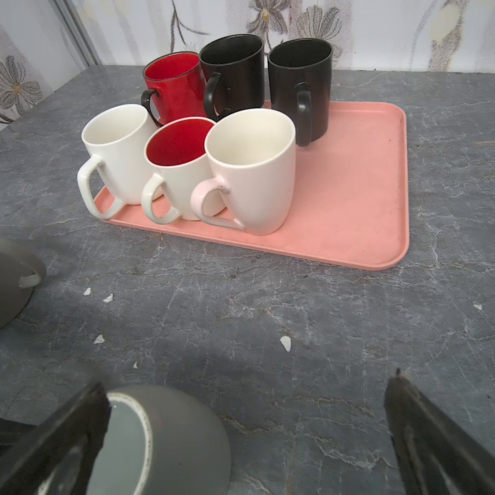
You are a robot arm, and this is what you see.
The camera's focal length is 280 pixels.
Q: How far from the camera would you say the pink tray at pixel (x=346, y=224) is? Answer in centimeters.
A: 30 centimeters.
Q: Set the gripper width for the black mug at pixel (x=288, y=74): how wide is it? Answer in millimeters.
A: 75 millimeters.
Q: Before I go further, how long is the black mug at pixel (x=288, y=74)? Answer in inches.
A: 5 inches.
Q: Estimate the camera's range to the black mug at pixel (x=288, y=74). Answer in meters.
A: 0.33 meters.
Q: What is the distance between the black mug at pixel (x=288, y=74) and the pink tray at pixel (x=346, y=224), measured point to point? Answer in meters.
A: 0.18 meters.
